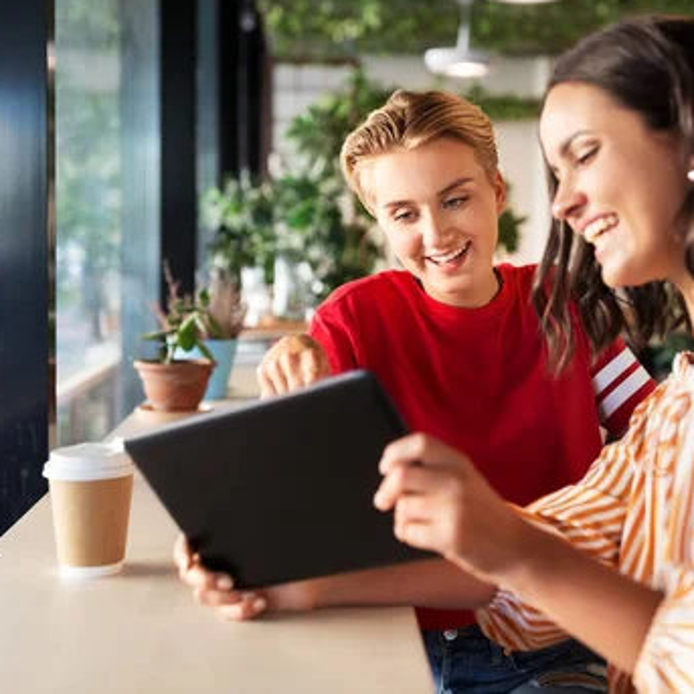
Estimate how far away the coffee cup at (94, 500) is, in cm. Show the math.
Edge pixels: (89, 442), (89, 577)
Physical span ≈ 15.6 cm
Span in pixels = 577 - 442 = 135 px
Focal length ≈ 1090 px
Depth = focal length * physical span / span in pixels = 1090 * 15.6 / 135 = 126.0 cm
